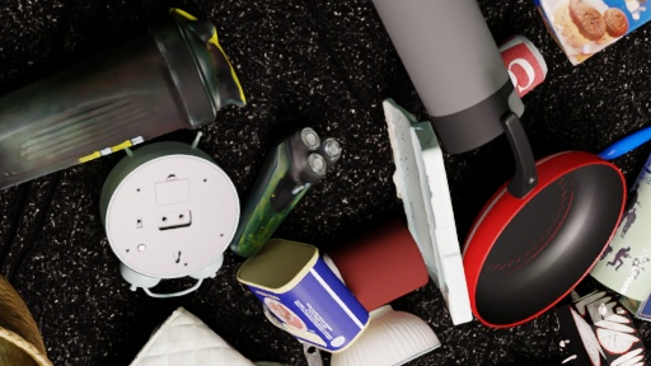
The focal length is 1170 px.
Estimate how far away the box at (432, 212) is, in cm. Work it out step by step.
Opposite edges: (412, 114), (452, 323)
Real size ≈ 20.6 cm
Size in pixels = √((452 − 412)² + (323 − 114)²) = 213 px
Distance = focal length × real size / size in pixels = 1170 × 20.6 / 213 = 113.2 cm
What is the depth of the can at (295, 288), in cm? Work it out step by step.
Opposite edges: (267, 243), (348, 346)
Real size ≈ 12.6 cm
Size in pixels = √((348 − 267)² + (346 − 243)²) = 131 px
Distance = focal length × real size / size in pixels = 1170 × 12.6 / 131 = 112.5 cm
